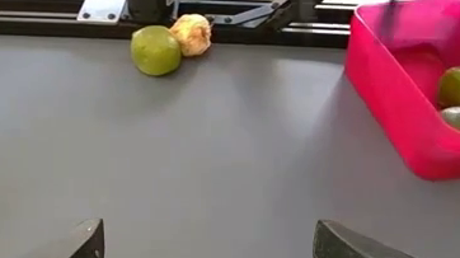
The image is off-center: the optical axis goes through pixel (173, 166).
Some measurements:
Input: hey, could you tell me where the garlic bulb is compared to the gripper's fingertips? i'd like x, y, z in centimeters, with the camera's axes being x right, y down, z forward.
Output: 0.8, -16.2, 32.9
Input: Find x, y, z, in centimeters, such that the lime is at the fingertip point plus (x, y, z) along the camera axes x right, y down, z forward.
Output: -3.1, -13.8, 31.7
